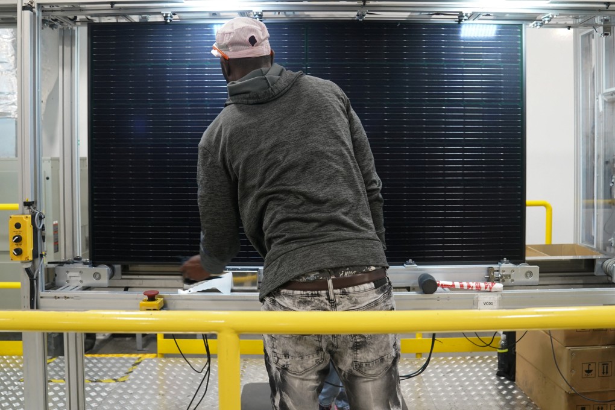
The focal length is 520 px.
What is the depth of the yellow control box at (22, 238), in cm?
261.5
